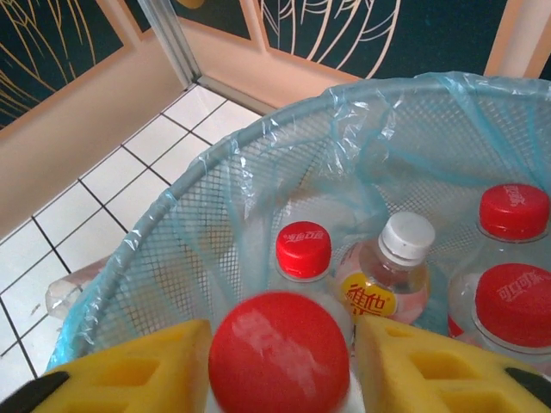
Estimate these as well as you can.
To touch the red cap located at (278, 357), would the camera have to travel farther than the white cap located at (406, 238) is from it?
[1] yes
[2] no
[2]
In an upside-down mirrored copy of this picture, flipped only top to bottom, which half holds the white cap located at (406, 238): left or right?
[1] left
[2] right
[2]
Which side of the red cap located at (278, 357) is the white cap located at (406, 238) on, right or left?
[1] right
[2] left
[1]
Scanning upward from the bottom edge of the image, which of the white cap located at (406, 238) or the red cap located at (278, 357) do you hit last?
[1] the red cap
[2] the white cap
[2]
